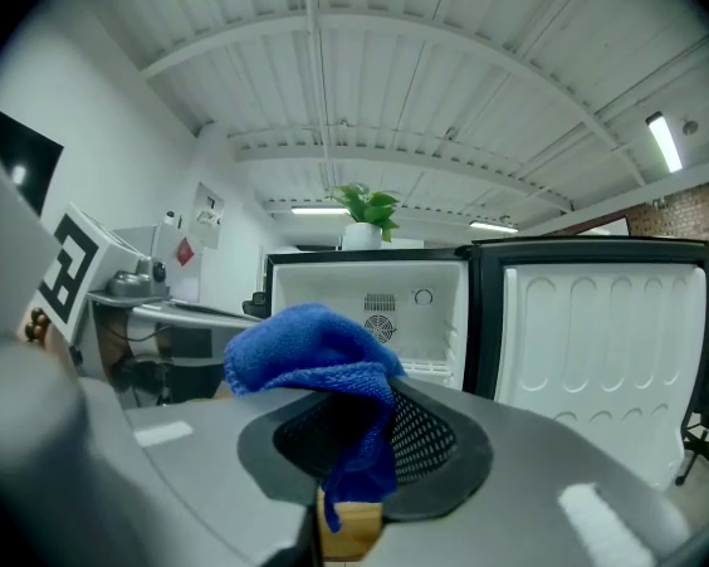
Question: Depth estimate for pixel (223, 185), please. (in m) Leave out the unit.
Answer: 1.933

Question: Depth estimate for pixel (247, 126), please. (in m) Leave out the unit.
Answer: 1.666

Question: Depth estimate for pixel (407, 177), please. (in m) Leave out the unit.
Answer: 2.579

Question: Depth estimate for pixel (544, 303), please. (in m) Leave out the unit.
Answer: 0.171

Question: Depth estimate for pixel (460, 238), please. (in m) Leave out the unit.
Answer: 3.612

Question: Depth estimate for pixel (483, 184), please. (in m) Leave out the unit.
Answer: 2.315

